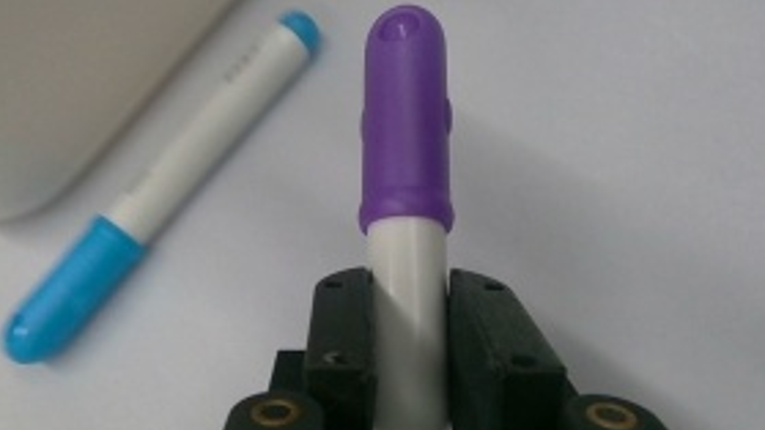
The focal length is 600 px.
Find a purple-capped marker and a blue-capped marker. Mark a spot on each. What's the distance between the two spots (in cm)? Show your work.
Purple-capped marker: pixel (407, 121), depth ≈ 10.2 cm
Blue-capped marker: pixel (64, 302), depth ≈ 16.8 cm
Offset in the image plane ≈ 9.6 cm
Depth offset = 16.8 − 10.2 = 6.6 cm
Straight-line distance = √(offset in the image plane² + depth offset²) = √(9.6² + 6.6²) = 11.6 cm
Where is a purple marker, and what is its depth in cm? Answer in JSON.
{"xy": [407, 212], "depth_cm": 9.7}
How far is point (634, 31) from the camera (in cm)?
18.0
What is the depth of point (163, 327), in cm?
17.5
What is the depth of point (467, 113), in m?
0.181
